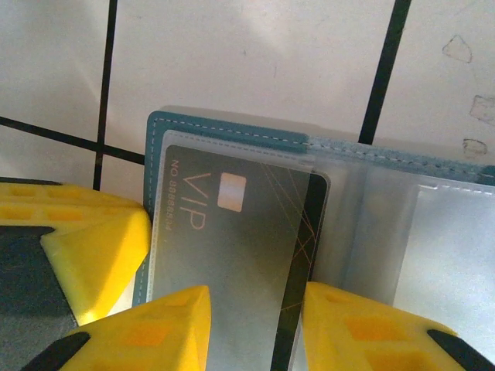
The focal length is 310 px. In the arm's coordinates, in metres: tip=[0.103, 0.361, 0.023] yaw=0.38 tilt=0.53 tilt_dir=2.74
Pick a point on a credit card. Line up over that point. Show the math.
Credit card: pixel (229, 214)
Where the gripper would land: (260, 294)
Offset right in the picture ≈ -0.010 m
Offset up in the picture ≈ 0.026 m
Picture right, in the arm's axes = (cos(yaw), sin(yaw)) = (cos(0.38), sin(0.38)) = (0.929, 0.371)
Picture up, in the arm's axes = (-sin(yaw), cos(yaw)) = (-0.371, 0.929)
Move = offset right * picture right + offset up * picture up = -0.010 * (0.929, 0.371) + 0.026 * (-0.371, 0.929) = (-0.019, 0.020) m
Goal = tip + move = (0.103, 0.361) + (-0.019, 0.020) = (0.084, 0.381) m
Length of the move = sqrt((-0.019)^2 + 0.020^2) = 0.028 m
Lined up before moving (within 0.02 m)? 0.028 >= 0.02, so no
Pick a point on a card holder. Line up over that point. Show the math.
Card holder: pixel (407, 237)
Where the gripper would land: (260, 294)
Offset right in the picture ≈ 0.042 m
Offset up in the picture ≈ 0.021 m
Picture right, in the arm's axes = (cos(yaw), sin(yaw)) = (cos(0.38), sin(0.38)) = (0.929, 0.371)
Picture up, in the arm's axes = (-sin(yaw), cos(yaw)) = (-0.371, 0.929)
Move = offset right * picture right + offset up * picture up = 0.042 * (0.929, 0.371) + 0.021 * (-0.371, 0.929) = (0.031, 0.035) m
Goal = tip + move = (0.103, 0.361) + (0.031, 0.035) = (0.134, 0.396) m
Length of the move = sqrt(0.031^2 + 0.035^2) = 0.047 m
Lined up before moving (within 0.02 m)? 0.047 >= 0.02, so no
